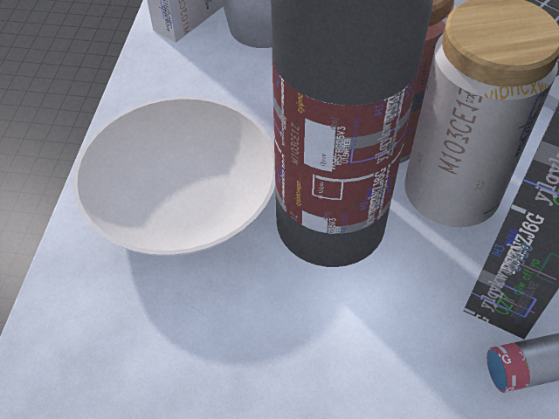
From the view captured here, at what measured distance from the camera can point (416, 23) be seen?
292 millimetres

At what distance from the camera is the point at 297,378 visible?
39.2cm

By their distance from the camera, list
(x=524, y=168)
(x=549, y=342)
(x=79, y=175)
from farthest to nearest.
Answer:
(x=524, y=168) > (x=79, y=175) > (x=549, y=342)

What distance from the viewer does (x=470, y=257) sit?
44.0 cm

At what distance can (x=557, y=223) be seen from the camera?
12.51 inches

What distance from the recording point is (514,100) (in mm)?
352

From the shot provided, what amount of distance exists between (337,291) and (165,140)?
0.569ft

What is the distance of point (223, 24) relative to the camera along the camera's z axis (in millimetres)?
586

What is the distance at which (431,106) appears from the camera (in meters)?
0.39

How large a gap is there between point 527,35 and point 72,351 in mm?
319

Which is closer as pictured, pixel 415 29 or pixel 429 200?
pixel 415 29

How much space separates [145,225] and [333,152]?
0.17 m

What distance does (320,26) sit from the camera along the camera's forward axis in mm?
286

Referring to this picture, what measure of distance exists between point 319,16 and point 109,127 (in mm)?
233

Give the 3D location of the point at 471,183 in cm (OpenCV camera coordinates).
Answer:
(11.9, -1.6, 40.9)

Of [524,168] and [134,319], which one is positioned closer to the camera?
[134,319]

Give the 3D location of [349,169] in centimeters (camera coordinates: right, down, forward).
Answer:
(3.8, -2.1, 35.5)
